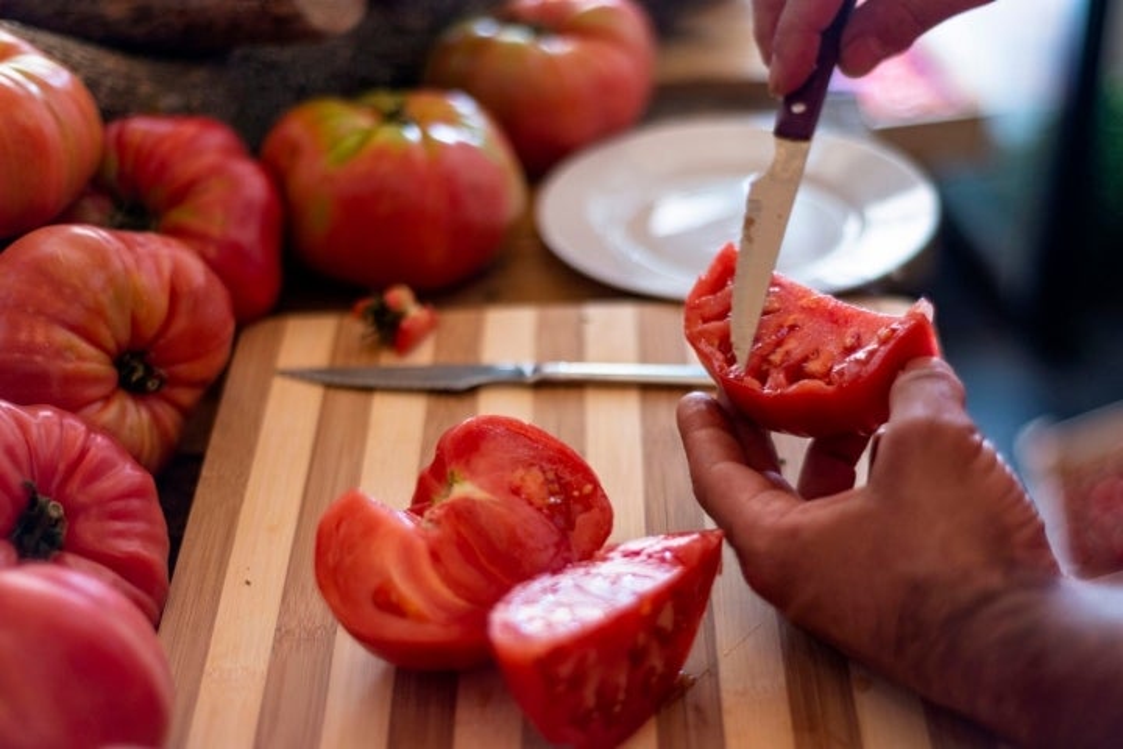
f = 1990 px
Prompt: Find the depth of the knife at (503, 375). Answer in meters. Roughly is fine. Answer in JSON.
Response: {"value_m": 0.86}

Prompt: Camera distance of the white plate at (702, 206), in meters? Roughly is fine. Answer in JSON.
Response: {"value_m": 1.03}

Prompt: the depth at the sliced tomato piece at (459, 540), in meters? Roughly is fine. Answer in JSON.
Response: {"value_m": 0.69}

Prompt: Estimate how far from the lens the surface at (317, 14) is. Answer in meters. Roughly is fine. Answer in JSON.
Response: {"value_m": 0.95}

